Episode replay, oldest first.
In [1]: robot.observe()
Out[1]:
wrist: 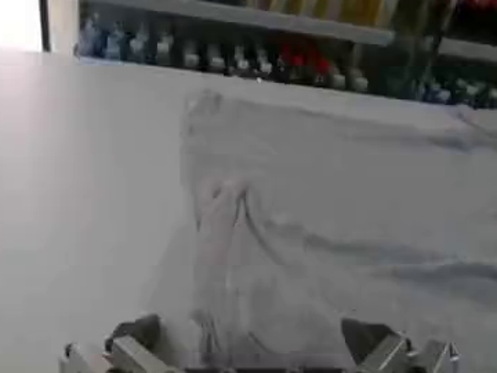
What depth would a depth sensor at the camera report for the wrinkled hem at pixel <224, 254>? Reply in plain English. Roughly 282 millimeters.
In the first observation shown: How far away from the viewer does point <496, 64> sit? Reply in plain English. Maybe 1586 millimeters.
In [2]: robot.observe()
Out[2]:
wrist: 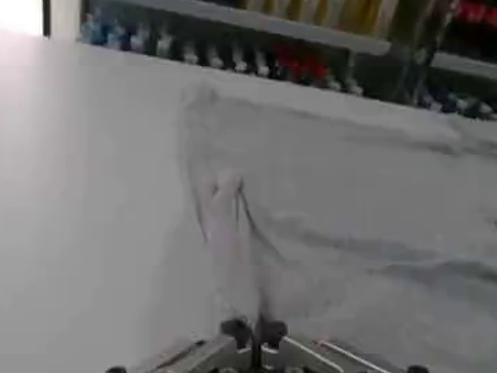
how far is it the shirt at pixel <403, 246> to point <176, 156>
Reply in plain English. Close to 185 millimeters.
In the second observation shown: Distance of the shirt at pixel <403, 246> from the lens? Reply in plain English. It's 326 millimeters away.
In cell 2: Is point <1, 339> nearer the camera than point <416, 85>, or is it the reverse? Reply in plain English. Point <1, 339> is closer to the camera.
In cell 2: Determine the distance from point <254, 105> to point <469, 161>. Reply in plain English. Close to 239 millimeters.
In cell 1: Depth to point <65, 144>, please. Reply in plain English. Approximately 360 millimeters.
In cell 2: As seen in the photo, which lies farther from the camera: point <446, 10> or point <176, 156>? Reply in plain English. That would be point <446, 10>.
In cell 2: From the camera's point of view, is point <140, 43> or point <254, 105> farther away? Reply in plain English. Point <140, 43> is further.
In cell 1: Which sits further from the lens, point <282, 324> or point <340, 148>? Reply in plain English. Point <340, 148>, by depth.
